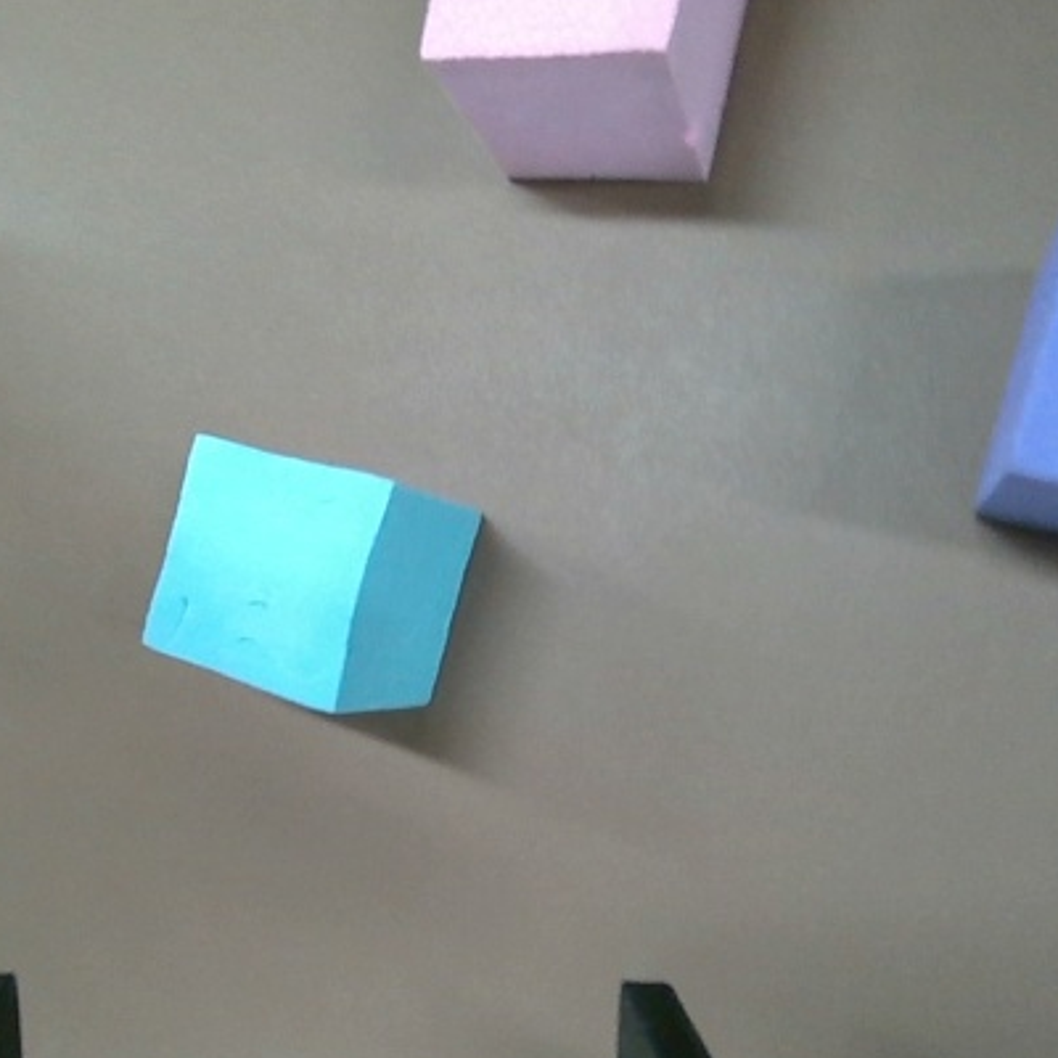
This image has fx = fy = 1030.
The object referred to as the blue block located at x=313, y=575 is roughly 3.4 inches long.
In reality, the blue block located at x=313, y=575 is 2.4 inches wide.
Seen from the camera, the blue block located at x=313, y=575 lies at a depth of 10.1 inches.
